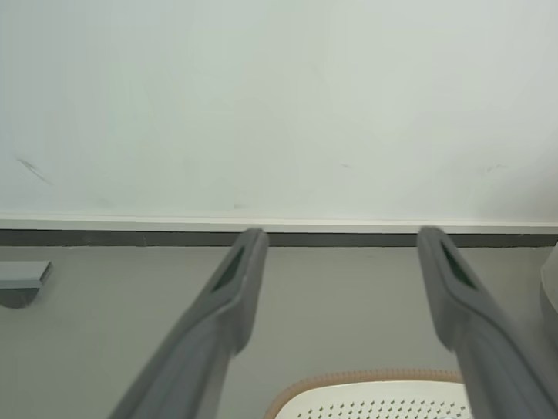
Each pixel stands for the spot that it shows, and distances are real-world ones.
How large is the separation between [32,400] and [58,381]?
36mm

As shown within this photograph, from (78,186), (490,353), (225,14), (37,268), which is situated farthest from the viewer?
(78,186)

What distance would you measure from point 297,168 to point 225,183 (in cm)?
13.7

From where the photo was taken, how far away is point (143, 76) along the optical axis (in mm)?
607

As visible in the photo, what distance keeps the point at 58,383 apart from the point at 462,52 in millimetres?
795

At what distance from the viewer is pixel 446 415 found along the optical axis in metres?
0.453

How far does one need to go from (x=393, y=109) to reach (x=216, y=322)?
2.042 feet

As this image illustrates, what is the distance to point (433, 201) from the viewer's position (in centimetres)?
75.4

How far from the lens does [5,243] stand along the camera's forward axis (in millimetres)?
783

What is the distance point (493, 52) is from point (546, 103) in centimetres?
15.9

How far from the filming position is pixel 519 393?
5.6 cm

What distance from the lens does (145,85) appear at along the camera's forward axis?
0.616 m

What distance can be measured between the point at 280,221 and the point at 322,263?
0.123m

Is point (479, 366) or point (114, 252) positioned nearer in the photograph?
point (479, 366)

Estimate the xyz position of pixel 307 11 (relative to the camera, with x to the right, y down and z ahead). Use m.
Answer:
(0.043, -0.289, 0.545)

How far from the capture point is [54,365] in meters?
0.602

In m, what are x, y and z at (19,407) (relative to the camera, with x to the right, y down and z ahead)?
(-0.353, 0.272, 0.552)

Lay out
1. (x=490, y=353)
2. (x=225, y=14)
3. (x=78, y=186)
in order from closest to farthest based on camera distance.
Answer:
(x=490, y=353), (x=225, y=14), (x=78, y=186)

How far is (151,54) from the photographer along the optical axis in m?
0.587

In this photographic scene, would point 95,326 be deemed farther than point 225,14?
Yes

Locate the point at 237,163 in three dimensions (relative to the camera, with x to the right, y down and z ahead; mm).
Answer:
(-72, -84, 699)

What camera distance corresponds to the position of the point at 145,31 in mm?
567
